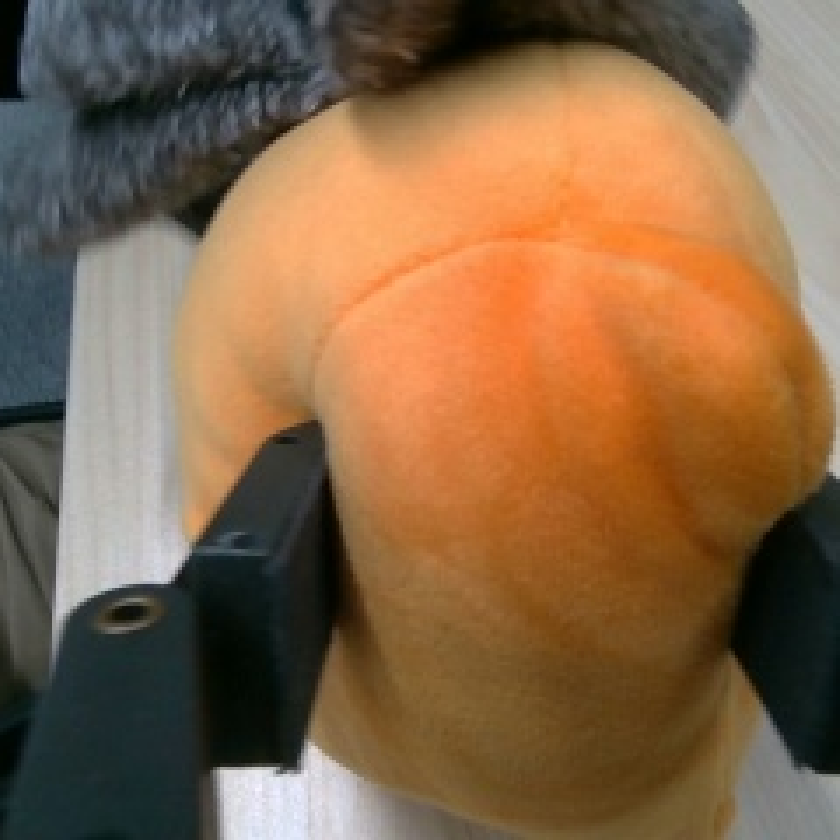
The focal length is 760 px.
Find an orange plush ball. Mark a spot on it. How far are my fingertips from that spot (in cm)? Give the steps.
Where the fingertips would meet: pixel (507, 478), depth ≈ 11.2 cm
Orange plush ball: pixel (530, 435), depth ≈ 7.0 cm
Forward = object depth - fingertip depth = 7.0 - 11.2 = -4.2 cm
Right of the fingertips ≈ -0.1 cm
Down from the fingertips ≈ -0.7 cm
Distance = √(forward² + right² + down²) = √((-4.2)² + (-0.1)² + (-0.7)²) = 4.3 cm
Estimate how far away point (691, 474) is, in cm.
7.1
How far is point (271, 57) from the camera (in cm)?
11.9
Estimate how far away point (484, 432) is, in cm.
7.0
